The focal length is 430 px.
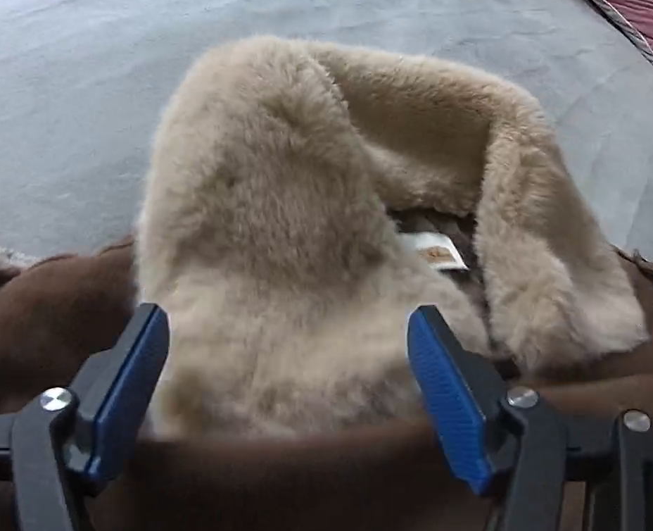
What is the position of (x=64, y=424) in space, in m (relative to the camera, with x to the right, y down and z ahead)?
(-0.047, 0.030, 0.066)

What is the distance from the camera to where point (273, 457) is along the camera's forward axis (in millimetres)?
101

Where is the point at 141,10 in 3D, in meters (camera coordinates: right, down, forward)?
(-0.119, -0.165, 0.231)

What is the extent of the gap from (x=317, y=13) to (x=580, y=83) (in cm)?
31.1

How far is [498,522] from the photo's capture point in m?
0.06

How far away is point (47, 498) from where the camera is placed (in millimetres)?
50

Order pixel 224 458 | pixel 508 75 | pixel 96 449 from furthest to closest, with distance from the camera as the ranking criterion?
pixel 508 75, pixel 224 458, pixel 96 449

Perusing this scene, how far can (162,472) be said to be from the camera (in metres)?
0.09

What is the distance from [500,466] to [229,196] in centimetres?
10.2

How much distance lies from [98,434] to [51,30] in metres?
0.25

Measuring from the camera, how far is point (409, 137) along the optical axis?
0.19 m

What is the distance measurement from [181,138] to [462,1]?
0.43 meters

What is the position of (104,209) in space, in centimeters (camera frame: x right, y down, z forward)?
(-9.0, -2.1, 16.1)

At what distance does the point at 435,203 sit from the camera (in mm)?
193

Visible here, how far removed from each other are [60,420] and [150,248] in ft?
0.22

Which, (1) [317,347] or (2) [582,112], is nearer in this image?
(1) [317,347]

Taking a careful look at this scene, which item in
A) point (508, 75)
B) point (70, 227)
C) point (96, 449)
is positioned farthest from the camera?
point (508, 75)

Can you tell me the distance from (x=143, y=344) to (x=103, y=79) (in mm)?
171

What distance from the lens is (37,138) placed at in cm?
16.4

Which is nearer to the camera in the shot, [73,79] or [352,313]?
[352,313]

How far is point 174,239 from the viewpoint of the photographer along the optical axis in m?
0.12

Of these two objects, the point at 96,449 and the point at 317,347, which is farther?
the point at 317,347

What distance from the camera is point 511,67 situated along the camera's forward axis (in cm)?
34.5
